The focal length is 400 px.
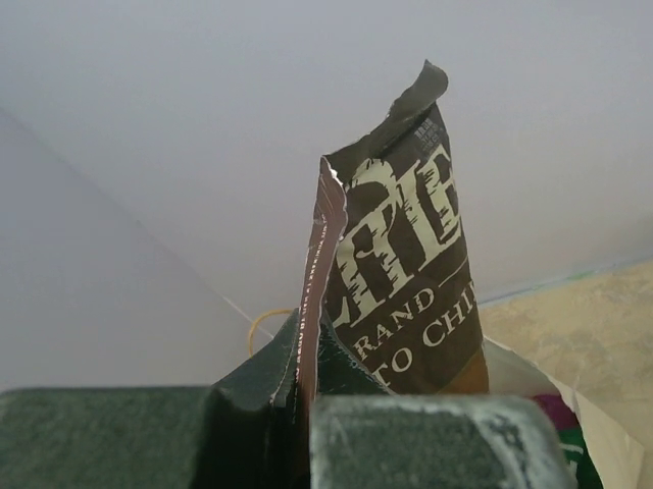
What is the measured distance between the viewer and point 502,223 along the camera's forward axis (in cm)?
53.1

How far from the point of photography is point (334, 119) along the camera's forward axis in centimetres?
41.3

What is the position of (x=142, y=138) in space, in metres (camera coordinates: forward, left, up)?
(0.420, 0.202, 0.117)

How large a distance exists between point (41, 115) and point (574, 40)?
0.53 metres

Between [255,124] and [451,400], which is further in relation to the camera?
[255,124]

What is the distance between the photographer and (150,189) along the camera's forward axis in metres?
0.47

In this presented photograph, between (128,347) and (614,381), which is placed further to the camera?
(614,381)

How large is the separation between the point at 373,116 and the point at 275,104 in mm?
101

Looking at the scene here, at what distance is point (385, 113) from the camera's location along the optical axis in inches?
16.16

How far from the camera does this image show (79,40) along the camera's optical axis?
348 millimetres

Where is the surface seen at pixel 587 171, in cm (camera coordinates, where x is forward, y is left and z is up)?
(47.2, -30.7, 9.2)

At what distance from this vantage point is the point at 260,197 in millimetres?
484

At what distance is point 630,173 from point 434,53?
0.993 feet

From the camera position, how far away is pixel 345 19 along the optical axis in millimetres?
344

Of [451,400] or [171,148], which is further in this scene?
[171,148]

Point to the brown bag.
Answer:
[408,275]

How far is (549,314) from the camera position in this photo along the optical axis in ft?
1.92

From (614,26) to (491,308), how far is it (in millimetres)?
406
